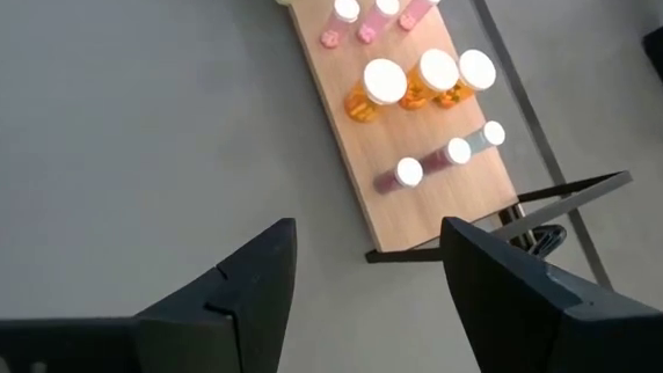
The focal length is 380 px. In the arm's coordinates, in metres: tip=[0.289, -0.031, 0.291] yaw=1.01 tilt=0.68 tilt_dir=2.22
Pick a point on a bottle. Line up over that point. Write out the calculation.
Bottle: at (432, 73)
Spot straight below the gripper: (271, 268)
Error right in the image: about 0.139 m
Error up in the image: about 0.187 m
Image right, in the arm's axes = (cos(yaw), sin(yaw)) = (cos(1.01), sin(1.01)) = (0.532, 0.847)
Image up, in the arm's axes = (-sin(yaw), cos(yaw)) = (-0.847, 0.532)
Move = error right * image right + error up * image up = 0.139 * (0.532, 0.847) + 0.187 * (-0.847, 0.532) = (-0.084, 0.217) m
Target = tip + move = (0.289, -0.031) + (-0.084, 0.217) = (0.205, 0.186) m
Length of the move = sqrt((-0.084)^2 + 0.217^2) = 0.233 m
Already lined up (within 0.02 m)? 0.233 >= 0.02, so no
